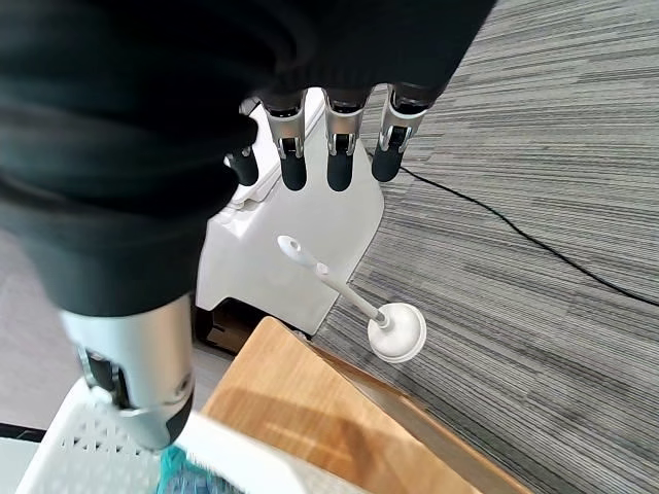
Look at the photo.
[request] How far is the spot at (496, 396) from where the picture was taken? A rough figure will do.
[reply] Maybe 58cm.
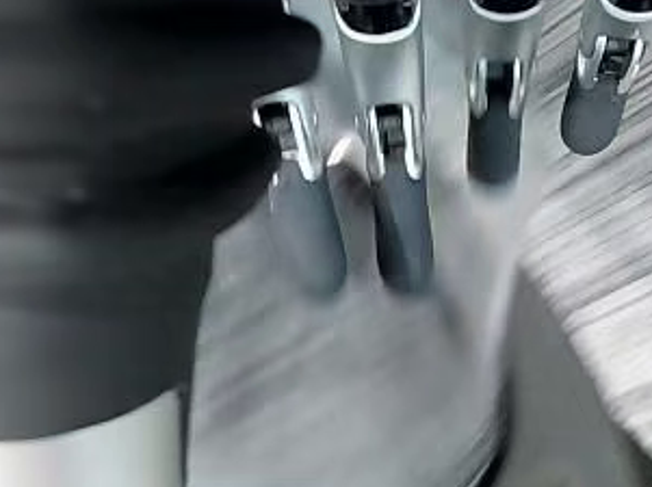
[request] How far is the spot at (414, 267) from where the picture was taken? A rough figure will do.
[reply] Maybe 14cm.
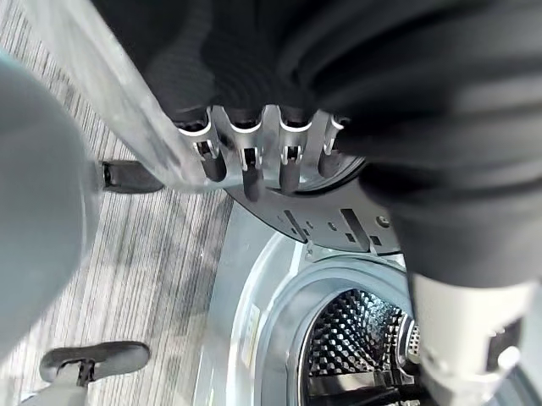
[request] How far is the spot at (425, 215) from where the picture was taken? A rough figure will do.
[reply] Maybe 6cm.
